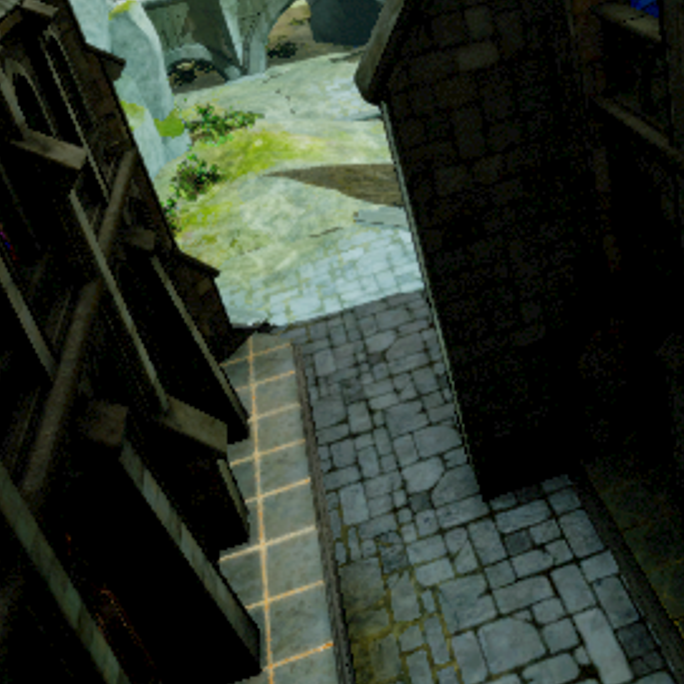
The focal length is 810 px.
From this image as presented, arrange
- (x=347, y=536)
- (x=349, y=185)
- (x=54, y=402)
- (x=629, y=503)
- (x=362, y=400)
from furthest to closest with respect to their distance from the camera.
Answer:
(x=349, y=185) → (x=362, y=400) → (x=347, y=536) → (x=629, y=503) → (x=54, y=402)

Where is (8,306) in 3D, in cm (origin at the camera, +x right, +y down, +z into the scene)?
(-354, -48, 920)

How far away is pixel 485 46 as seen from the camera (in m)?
10.00

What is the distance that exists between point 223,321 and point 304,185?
8.18 metres

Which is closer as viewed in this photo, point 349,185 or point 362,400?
point 362,400

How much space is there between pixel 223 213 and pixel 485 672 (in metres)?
16.9

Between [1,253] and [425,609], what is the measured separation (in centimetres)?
812

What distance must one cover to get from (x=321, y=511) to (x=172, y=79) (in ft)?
109

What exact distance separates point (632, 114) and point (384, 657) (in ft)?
28.0

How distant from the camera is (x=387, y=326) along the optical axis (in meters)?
19.4

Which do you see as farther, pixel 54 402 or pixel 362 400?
pixel 362 400

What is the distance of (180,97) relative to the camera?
3919 centimetres

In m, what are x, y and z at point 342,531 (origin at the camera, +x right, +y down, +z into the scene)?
(0.08, 3.09, 14.93)

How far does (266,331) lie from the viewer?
67.1 feet

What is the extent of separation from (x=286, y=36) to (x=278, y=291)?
27452 mm

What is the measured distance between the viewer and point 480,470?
14100mm

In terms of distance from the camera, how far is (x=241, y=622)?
12.9m

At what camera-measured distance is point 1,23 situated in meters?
11.1

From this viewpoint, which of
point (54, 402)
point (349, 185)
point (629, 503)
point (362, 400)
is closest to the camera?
point (54, 402)

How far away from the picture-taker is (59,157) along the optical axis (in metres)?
10.8

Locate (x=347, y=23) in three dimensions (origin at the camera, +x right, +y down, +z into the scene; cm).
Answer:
(24, -1637, 3932)

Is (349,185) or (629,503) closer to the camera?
(629,503)

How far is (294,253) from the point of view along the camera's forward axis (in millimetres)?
23491
